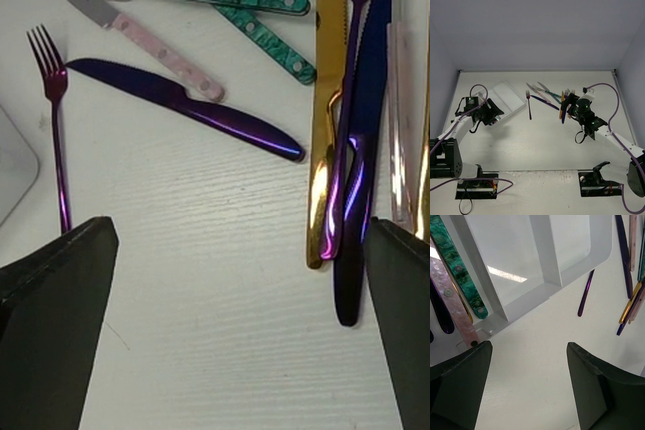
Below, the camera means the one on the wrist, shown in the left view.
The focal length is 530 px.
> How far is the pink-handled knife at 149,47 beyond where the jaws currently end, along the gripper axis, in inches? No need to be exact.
9 in
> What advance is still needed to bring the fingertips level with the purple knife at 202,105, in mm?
167 mm
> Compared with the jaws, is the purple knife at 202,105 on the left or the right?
Left
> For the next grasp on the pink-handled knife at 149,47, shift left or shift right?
Left
